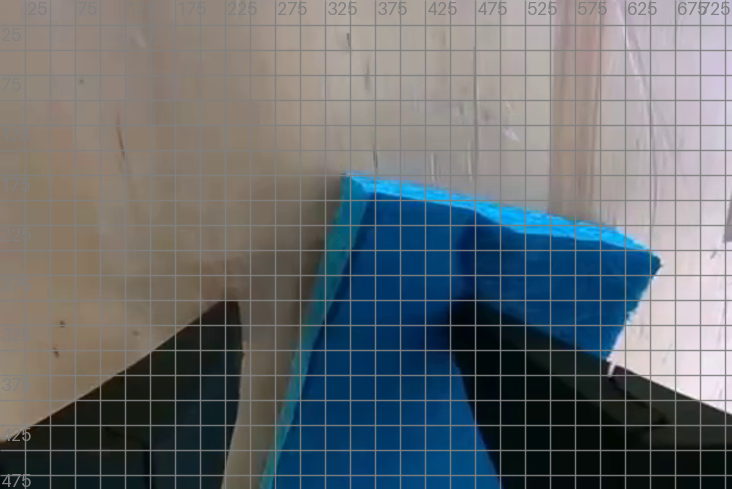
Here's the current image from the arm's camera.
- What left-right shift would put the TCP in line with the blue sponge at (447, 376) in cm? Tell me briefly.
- From here, 1.7 cm right.
